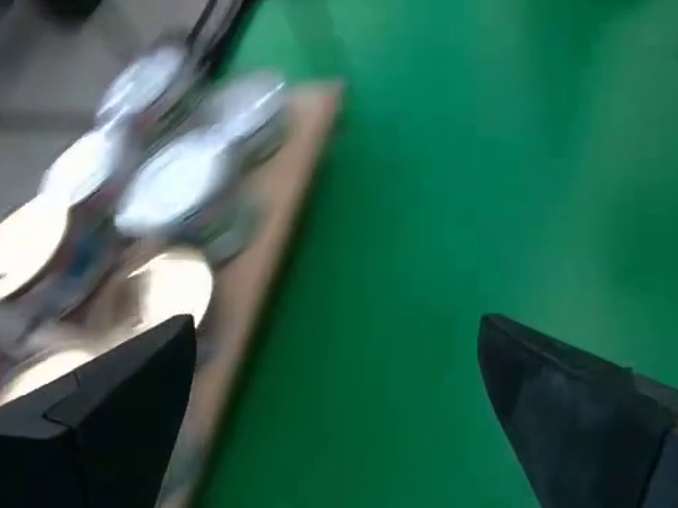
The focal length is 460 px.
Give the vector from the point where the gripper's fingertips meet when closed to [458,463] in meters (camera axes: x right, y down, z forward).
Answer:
(0.069, 0.103, 0.163)

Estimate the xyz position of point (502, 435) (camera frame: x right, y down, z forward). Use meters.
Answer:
(0.094, 0.106, 0.273)

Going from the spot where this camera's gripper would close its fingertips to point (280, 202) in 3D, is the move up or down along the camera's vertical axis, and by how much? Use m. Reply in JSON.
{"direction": "up", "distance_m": 0.059}

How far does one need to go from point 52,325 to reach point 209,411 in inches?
5.16

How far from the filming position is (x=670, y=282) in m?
0.283

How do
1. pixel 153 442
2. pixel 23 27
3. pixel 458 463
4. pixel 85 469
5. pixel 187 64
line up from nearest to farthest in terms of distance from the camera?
pixel 85 469 → pixel 153 442 → pixel 458 463 → pixel 187 64 → pixel 23 27

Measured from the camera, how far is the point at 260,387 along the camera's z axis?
0.334 meters

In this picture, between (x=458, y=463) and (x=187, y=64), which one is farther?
(x=187, y=64)

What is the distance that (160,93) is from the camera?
0.363m

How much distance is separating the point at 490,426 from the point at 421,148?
0.219 m

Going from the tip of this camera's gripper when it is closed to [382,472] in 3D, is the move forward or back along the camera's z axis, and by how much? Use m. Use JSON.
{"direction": "forward", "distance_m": 0.173}

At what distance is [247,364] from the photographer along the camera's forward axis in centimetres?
34.5

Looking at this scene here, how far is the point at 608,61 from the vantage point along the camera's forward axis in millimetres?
366

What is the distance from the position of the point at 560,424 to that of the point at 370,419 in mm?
233

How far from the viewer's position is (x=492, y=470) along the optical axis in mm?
266

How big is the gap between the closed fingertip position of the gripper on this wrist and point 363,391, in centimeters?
21.3

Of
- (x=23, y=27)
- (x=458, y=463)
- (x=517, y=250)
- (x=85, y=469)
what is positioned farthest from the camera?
(x=23, y=27)

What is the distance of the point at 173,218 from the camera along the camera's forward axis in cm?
29.1

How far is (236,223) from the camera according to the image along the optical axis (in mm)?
311

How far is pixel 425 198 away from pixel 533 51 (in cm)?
15.9

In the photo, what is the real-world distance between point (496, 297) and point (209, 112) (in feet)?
0.880

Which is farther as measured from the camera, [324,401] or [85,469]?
[324,401]

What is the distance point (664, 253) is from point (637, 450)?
0.274 meters

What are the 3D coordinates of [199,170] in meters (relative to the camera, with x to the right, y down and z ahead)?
(-0.094, -0.057, 0.302)

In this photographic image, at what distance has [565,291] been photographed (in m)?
0.299

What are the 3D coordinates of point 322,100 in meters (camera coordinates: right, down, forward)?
(-0.015, -0.129, 0.386)
